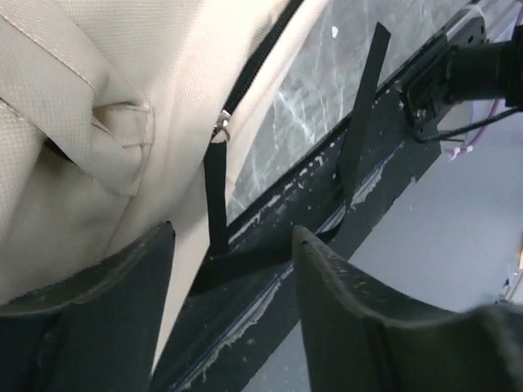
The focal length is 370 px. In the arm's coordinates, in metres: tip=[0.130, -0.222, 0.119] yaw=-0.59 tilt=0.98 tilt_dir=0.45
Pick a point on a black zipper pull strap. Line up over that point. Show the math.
Black zipper pull strap: pixel (215, 196)
Going straight down, the gripper lands at: (195, 222)
Error right in the image ≈ 0.007 m
Error up in the image ≈ 0.012 m
Image right, in the arm's axes = (cos(yaw), sin(yaw)) = (cos(-0.59), sin(-0.59)) = (0.831, -0.556)
Image up, in the arm's axes = (-sin(yaw), cos(yaw)) = (0.556, 0.831)
Move = error right · image right + error up · image up = 0.007 · (0.831, -0.556) + 0.012 · (0.556, 0.831) = (0.012, 0.006) m
Target = tip + move = (0.130, -0.222) + (0.012, 0.006) = (0.142, -0.216) m
Distance to move = √(0.012² + 0.006²) = 0.013 m
Lined up to begin with (within 0.02 m)? 0.013 < 0.02, so yes
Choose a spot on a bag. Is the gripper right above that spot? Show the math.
Bag: pixel (14, 152)
Going straight down, the gripper lands at: (195, 222)
Error right in the image ≈ -0.077 m
Error up in the image ≈ 0.030 m
Image right, in the arm's axes = (cos(yaw), sin(yaw)) = (cos(-0.59), sin(-0.59)) = (0.831, -0.556)
Image up, in the arm's axes = (-sin(yaw), cos(yaw)) = (0.556, 0.831)
Move = error right · image right + error up · image up = -0.077 · (0.831, -0.556) + 0.030 · (0.556, 0.831) = (-0.047, 0.068) m
Target = tip + move = (0.130, -0.222) + (-0.047, 0.068) = (0.083, -0.154) m
Distance to move = √((-0.047)² + 0.068²) = 0.083 m
Lined up (within 0.02 m)? 0.083 ≥ 0.02, so no
